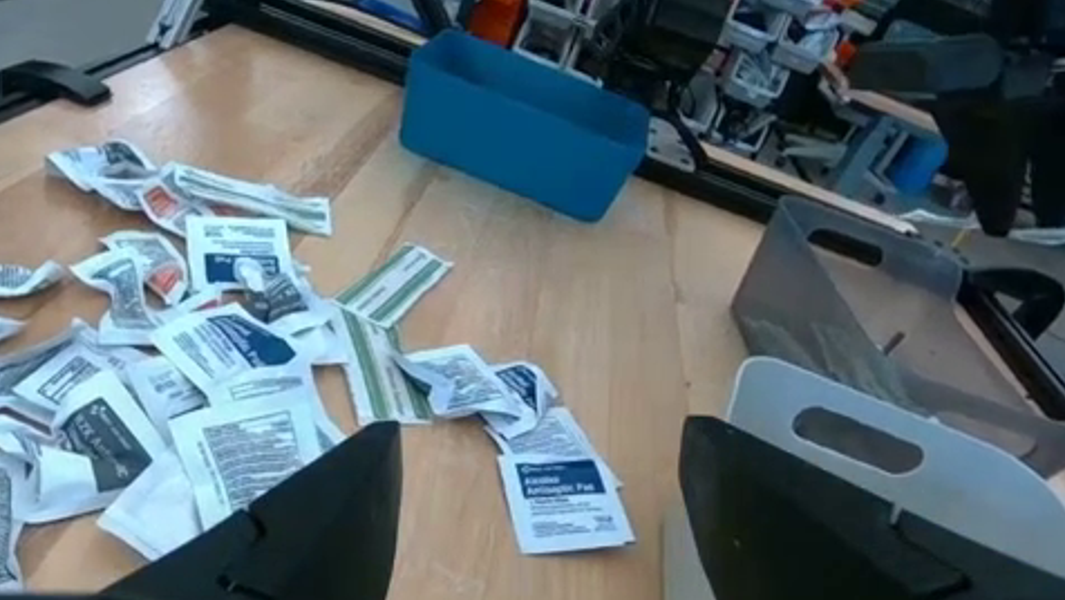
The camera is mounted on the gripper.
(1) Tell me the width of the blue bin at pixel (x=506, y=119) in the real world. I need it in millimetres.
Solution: 174 millimetres wide.
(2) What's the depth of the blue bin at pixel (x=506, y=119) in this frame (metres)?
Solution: It's about 0.523 metres away.
